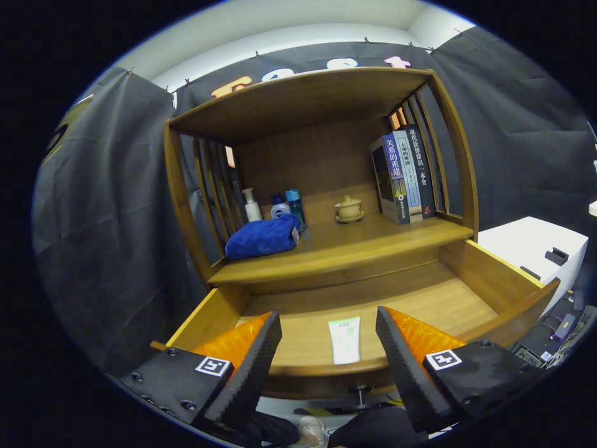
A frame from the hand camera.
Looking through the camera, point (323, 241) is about 467 mm away.
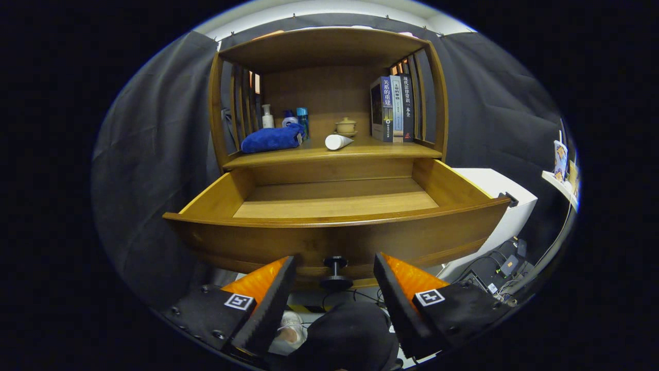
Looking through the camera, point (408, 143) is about 441 mm away.
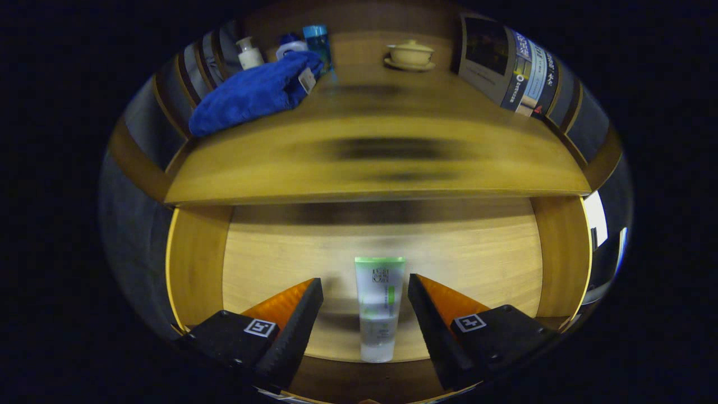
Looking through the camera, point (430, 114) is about 142 mm away.
